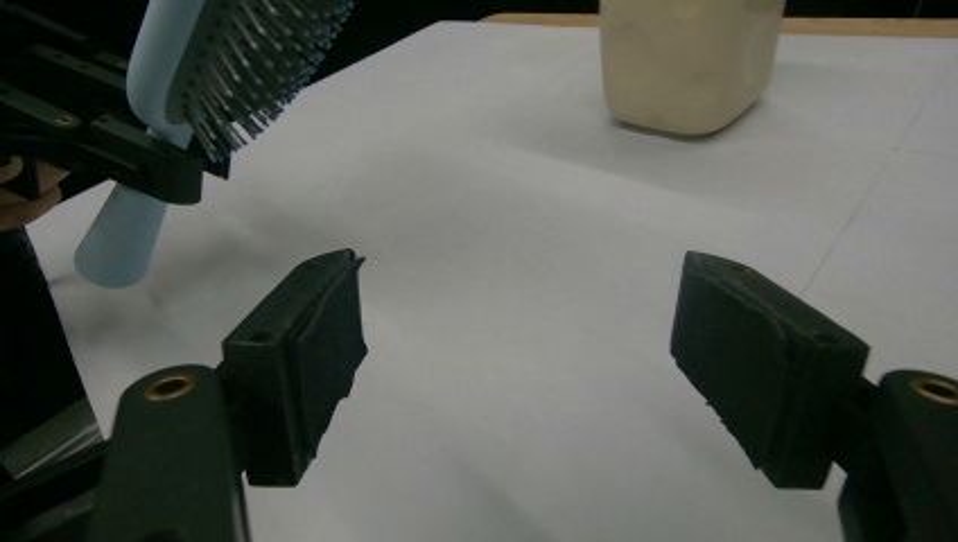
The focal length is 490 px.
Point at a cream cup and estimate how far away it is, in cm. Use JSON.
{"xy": [690, 62], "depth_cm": 25.5}
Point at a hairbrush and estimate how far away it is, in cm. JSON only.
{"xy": [213, 68], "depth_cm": 16.2}
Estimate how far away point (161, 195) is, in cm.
19.5
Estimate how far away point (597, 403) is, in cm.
17.2
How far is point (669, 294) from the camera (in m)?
0.202
